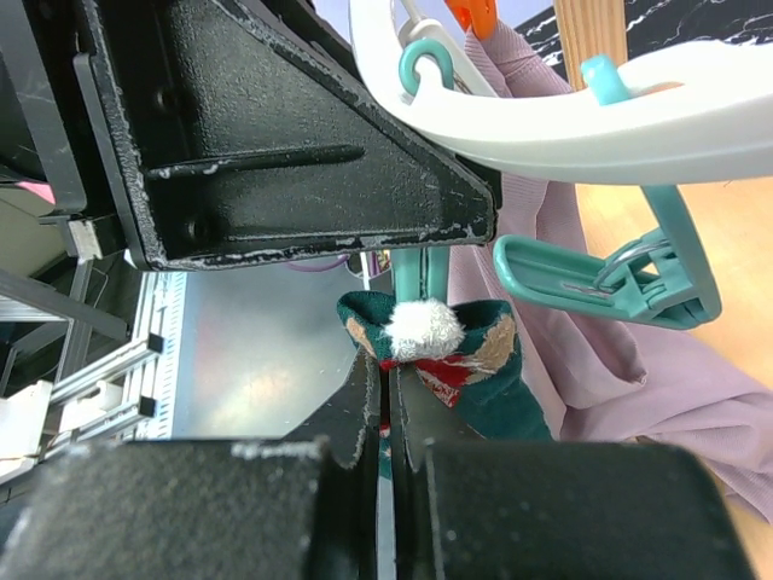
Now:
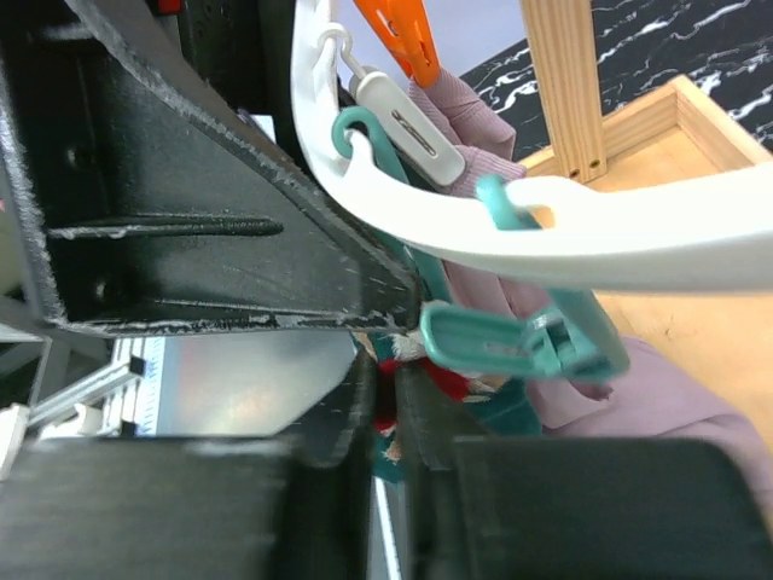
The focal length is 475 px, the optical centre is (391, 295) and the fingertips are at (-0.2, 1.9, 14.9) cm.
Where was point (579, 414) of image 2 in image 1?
[607, 395]
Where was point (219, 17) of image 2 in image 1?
out of view
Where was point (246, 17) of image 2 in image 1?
out of view
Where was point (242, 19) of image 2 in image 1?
out of view
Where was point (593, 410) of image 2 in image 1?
[623, 392]
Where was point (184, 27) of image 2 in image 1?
out of view
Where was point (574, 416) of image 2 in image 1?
[601, 397]
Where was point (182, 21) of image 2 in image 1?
out of view
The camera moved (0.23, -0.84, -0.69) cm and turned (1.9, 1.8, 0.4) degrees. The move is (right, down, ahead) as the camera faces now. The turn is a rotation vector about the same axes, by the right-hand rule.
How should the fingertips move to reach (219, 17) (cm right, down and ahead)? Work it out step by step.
In image 1: out of view, so can't triangulate
Depth ≈ 15.2 cm
Right of the camera = (x - centre x) × depth / focal length = (219 - 391) × 15.2 / 475 = -5.5 cm
Down from the camera = (y - centre y) × depth / focal length = (17 - 295) × 15.2 / 475 = -8.9 cm
Offset = (right, down, depth) - fingertips = (-5.5, -8.9, 15.2) - (-0.2, 1.9, 14.9) = (-5.3, -10.8, 0.3) cm
Would the fingertips close on that exact spot? no
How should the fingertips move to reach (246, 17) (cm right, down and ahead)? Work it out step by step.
In image 1: out of view, so can't triangulate
Depth ≈ 16.6 cm
Right of the camera = (x - centre x) × depth / focal length = (246 - 391) × 16.6 / 475 = -5.1 cm
Down from the camera = (y - centre y) × depth / focal length = (17 - 295) × 16.6 / 475 = -9.7 cm
Offset = (right, down, depth) - fingertips = (-5.1, -9.7, 16.6) - (-0.2, 1.9, 14.9) = (-4.9, -11.6, 1.7) cm
Would the fingertips close on that exact spot? no
